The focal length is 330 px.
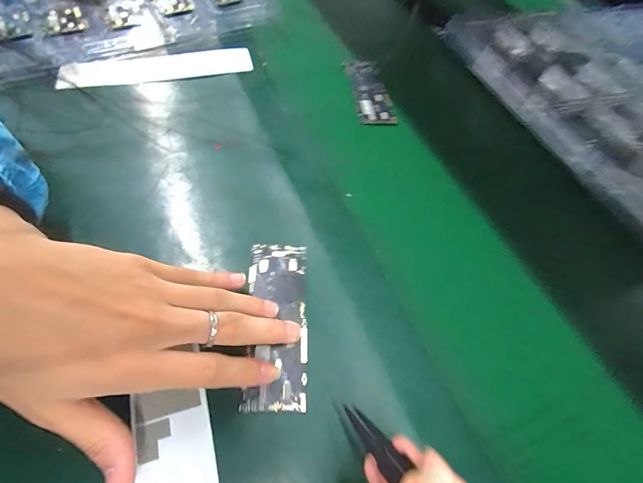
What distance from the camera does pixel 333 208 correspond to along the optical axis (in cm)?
31.3

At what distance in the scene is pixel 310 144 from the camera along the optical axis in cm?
34.6

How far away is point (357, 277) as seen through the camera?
27.6 cm

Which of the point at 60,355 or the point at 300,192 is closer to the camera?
the point at 60,355

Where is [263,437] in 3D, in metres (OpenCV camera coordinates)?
(-0.037, 0.125, 0.209)

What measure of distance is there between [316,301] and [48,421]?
6.79 inches

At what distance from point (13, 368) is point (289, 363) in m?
0.151

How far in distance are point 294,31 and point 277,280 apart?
0.381 m

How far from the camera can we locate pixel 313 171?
1.060 ft

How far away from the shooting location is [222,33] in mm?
413

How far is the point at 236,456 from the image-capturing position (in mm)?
200

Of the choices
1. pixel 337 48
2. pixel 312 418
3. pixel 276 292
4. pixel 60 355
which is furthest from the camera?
pixel 337 48

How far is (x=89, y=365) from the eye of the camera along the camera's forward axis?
150 mm

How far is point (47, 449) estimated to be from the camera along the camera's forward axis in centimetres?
18.6

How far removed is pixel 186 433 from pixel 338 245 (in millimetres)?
179

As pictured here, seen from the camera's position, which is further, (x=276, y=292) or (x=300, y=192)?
(x=300, y=192)

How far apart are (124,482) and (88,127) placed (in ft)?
1.143

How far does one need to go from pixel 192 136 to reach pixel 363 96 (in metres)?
0.212

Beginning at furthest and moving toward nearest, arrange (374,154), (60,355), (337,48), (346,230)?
1. (337,48)
2. (374,154)
3. (346,230)
4. (60,355)

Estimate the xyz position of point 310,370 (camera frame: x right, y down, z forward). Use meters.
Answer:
(-0.008, 0.090, 0.230)

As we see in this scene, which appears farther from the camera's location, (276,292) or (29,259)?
(276,292)

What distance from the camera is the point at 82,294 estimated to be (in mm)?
157

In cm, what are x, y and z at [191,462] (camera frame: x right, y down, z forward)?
(-8.0, 13.5, 19.6)
